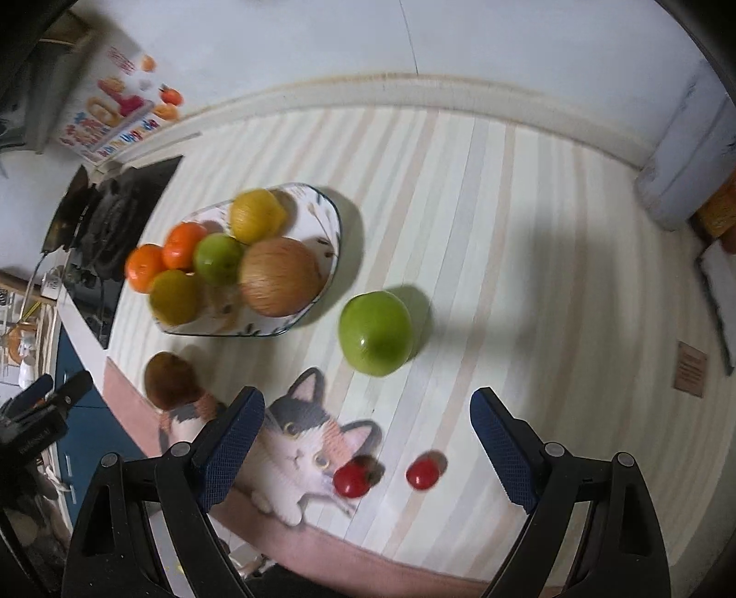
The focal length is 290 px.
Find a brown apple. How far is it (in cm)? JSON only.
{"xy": [280, 277], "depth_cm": 20.4}
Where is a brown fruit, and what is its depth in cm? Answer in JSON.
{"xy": [171, 379], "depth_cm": 25.3}
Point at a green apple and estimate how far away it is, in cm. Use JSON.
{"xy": [217, 259], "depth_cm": 24.5}
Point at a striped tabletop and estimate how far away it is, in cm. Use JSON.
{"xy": [529, 257], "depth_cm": 21.9}
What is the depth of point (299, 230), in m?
0.28
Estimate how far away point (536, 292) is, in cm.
21.2
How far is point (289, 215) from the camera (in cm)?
28.2
